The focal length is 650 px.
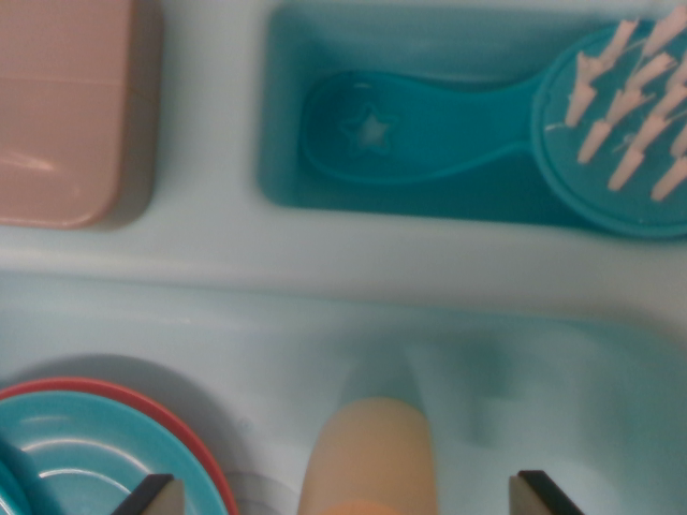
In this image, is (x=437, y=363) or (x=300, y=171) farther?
(x=437, y=363)

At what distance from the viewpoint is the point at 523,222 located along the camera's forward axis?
0.414ft

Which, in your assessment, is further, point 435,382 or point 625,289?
point 435,382

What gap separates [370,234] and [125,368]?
0.101m

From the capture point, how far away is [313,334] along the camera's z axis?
0.186 meters

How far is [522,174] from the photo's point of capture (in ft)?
0.415

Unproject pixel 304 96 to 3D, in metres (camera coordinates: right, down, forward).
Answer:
(-0.010, -0.040, 0.155)

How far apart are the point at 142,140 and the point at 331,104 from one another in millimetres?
56

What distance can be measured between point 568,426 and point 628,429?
0.018 m

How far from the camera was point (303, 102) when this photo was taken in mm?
155

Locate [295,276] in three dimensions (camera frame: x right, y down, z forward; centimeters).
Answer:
(-1.0, 0.2, 12.4)

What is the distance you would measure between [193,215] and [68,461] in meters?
0.097

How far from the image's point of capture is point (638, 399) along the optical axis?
158 millimetres

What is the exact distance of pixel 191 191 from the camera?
12.4cm

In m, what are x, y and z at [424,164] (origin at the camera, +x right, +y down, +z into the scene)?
(0.018, -0.023, 0.152)

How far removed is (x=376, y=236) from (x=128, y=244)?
4.7 cm

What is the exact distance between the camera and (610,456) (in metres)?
0.173

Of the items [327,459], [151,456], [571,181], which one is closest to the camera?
[571,181]

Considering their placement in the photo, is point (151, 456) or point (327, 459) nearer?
point (327, 459)

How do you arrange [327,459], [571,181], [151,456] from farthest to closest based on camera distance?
[151,456] > [327,459] > [571,181]

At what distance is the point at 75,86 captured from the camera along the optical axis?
0.364ft

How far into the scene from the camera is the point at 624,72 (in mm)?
113

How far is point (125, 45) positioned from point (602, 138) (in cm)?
8.2
